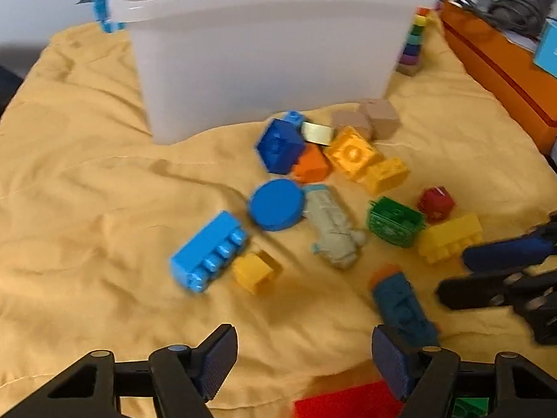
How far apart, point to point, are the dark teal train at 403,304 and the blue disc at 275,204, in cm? 10.4
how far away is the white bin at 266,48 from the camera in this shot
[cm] 22.3
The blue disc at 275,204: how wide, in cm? 3.8
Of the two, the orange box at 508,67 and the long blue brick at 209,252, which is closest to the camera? long blue brick
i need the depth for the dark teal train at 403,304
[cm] 19.7
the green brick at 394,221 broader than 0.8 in Yes
